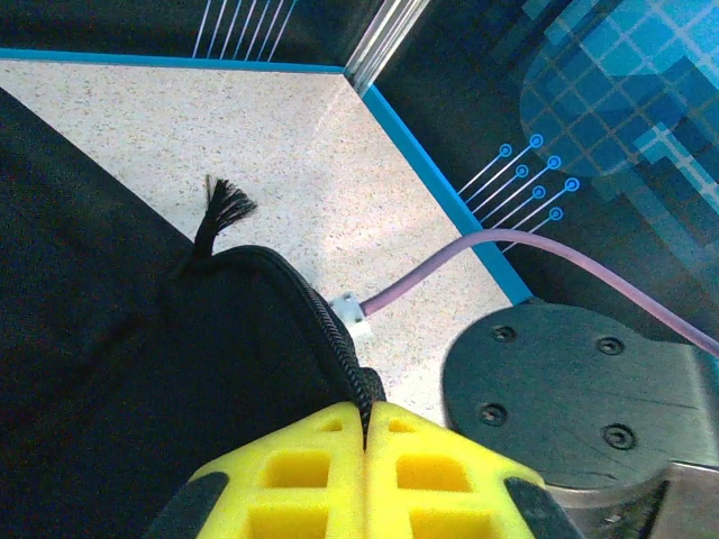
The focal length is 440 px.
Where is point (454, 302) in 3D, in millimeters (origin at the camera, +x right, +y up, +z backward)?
(111, -40, -513)

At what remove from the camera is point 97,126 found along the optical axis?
376 mm

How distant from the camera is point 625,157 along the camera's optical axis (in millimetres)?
514

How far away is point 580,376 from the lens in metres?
0.110

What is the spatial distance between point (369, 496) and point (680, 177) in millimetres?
572

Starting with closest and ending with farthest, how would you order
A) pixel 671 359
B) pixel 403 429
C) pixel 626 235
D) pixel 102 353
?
pixel 403 429
pixel 671 359
pixel 102 353
pixel 626 235

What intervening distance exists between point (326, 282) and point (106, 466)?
24.7 centimetres

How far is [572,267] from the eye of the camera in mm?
590

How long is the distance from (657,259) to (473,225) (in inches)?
9.04

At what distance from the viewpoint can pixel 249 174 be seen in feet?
1.456

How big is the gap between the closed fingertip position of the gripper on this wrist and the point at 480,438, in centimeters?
3.0

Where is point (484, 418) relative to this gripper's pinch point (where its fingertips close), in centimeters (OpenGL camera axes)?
(3.0, -0.3, -1.4)

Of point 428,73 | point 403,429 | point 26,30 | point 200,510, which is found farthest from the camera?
point 428,73

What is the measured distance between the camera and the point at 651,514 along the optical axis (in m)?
0.101

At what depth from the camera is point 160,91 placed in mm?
436

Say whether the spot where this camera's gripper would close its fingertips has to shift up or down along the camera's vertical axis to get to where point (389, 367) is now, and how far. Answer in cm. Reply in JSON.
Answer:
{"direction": "down", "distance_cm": 5.8}

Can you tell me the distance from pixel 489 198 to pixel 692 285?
0.885 feet

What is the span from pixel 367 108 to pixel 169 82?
0.982ft

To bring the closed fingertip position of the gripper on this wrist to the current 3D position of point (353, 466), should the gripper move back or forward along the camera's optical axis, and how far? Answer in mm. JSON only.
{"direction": "back", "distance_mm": 27}

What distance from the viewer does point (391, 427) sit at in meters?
0.080

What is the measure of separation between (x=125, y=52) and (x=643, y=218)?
612mm

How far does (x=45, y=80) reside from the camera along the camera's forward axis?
14.66 inches

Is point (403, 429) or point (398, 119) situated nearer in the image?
point (403, 429)

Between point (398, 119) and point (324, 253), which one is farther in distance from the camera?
point (398, 119)

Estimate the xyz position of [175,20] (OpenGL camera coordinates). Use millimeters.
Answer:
(-194, 262, -457)

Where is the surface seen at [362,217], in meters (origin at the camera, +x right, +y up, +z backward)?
(0.003, 0.059, -0.504)

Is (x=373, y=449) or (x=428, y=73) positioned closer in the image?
(x=373, y=449)
